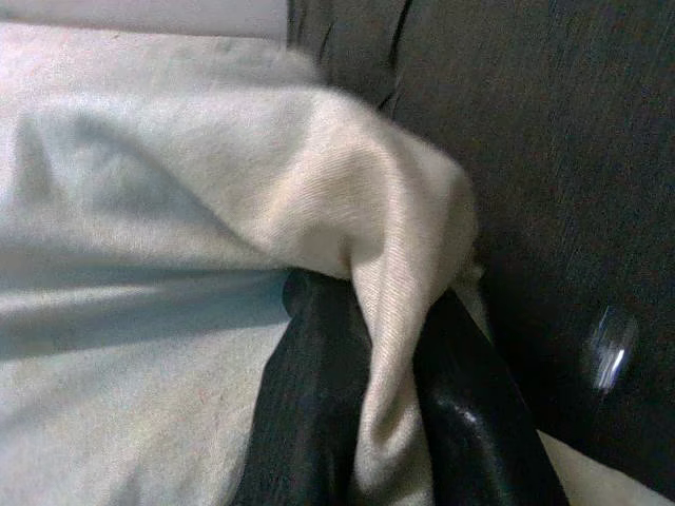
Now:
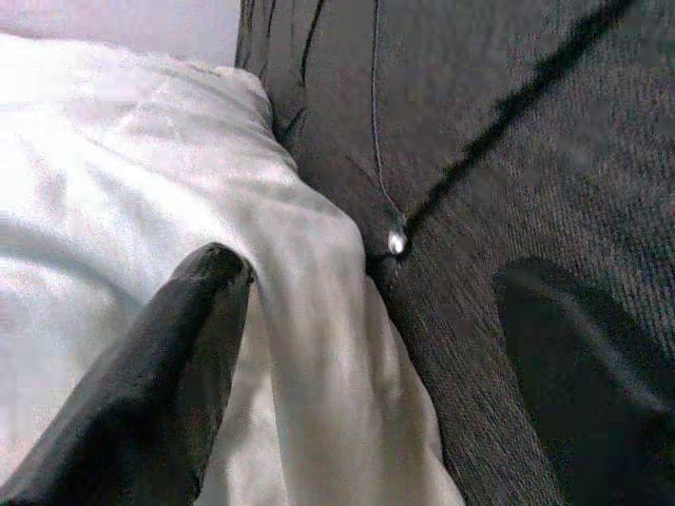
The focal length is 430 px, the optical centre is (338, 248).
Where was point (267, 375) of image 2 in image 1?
out of view
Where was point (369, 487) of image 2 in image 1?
out of view
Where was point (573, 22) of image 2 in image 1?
out of view
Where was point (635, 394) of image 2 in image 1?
on the gripper
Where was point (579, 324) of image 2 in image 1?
on the gripper
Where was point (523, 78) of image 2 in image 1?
out of view
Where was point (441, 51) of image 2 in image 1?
out of view
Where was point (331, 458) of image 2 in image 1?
out of view
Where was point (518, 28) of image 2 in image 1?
out of view
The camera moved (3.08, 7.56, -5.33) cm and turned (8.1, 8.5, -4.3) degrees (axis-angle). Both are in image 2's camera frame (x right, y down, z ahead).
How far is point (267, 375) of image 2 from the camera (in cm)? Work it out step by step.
In image 1: out of view, so can't triangulate
Estimated depth ≈ 10.9 cm
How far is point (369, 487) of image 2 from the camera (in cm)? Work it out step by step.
In image 1: out of view, so can't triangulate
Estimated depth ≈ 11.1 cm
